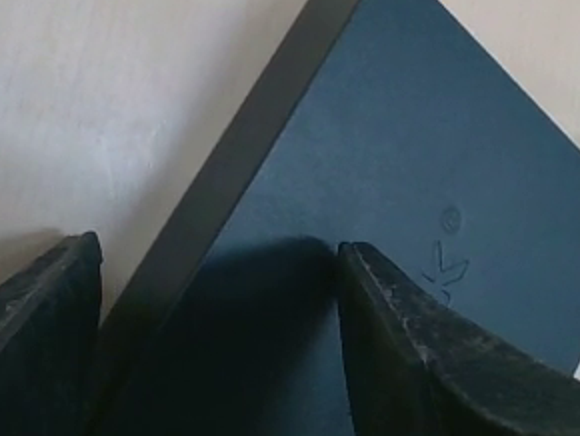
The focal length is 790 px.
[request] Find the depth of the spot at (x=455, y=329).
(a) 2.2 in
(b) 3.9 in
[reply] (b)
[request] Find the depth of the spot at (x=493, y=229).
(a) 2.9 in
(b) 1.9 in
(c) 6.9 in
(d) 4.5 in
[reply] (c)
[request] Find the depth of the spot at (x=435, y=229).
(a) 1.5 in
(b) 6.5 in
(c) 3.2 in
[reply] (b)
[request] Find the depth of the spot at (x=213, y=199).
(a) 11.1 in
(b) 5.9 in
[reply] (b)
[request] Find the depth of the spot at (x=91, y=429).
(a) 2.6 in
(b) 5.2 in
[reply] (b)
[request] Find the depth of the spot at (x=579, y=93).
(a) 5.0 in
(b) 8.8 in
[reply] (b)
